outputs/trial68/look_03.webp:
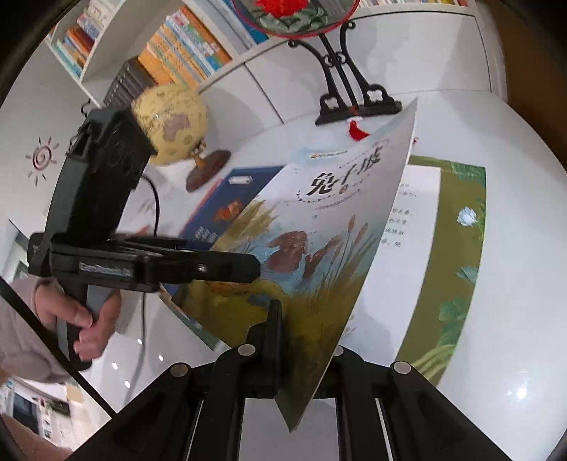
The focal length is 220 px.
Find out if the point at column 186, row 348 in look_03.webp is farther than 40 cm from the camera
nope
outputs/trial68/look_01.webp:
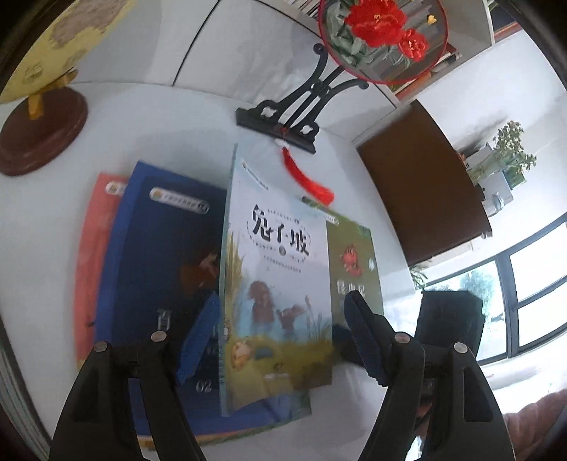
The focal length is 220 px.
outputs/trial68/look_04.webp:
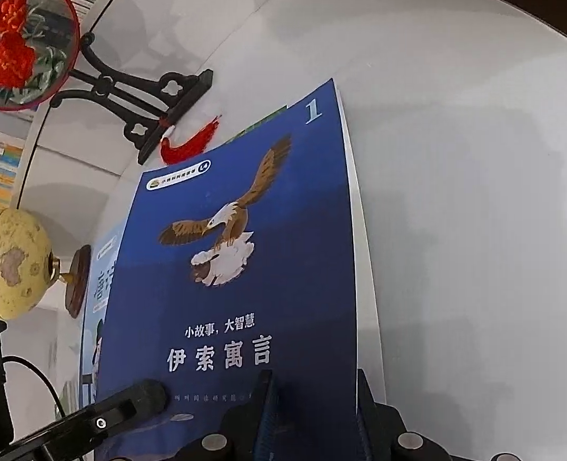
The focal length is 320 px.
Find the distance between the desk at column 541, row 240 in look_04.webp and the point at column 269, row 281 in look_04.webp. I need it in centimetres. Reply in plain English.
The distance from the desk at column 541, row 240 in look_04.webp to the point at column 269, row 281 in look_04.webp is 11.8 cm.
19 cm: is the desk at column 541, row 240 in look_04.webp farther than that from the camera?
nope
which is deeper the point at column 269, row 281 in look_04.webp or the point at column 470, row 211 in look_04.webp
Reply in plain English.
Of the point at column 269, row 281 in look_04.webp and the point at column 470, row 211 in look_04.webp, the more distant from the viewpoint is the point at column 269, row 281 in look_04.webp.
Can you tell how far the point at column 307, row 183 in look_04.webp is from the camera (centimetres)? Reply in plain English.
From the lens, the point at column 307, row 183 in look_04.webp is about 16.6 cm away.
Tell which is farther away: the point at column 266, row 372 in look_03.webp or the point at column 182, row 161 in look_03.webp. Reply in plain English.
In terms of distance to the camera, between the point at column 266, row 372 in look_03.webp and the point at column 182, row 161 in look_03.webp the larger belongs to the point at column 182, row 161 in look_03.webp.
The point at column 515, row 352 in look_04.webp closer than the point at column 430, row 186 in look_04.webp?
yep
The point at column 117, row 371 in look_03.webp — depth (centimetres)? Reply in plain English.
In camera coordinates, the point at column 117, row 371 in look_03.webp has a depth of 25.9 cm.
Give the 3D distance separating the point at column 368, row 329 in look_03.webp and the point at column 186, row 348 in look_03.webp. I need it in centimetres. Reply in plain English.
The distance of the point at column 368, row 329 in look_03.webp from the point at column 186, row 348 in look_03.webp is about 19.2 cm.
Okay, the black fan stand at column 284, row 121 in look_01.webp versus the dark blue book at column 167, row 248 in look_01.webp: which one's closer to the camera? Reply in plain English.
Between the black fan stand at column 284, row 121 in look_01.webp and the dark blue book at column 167, row 248 in look_01.webp, the one that comes first in depth is the dark blue book.
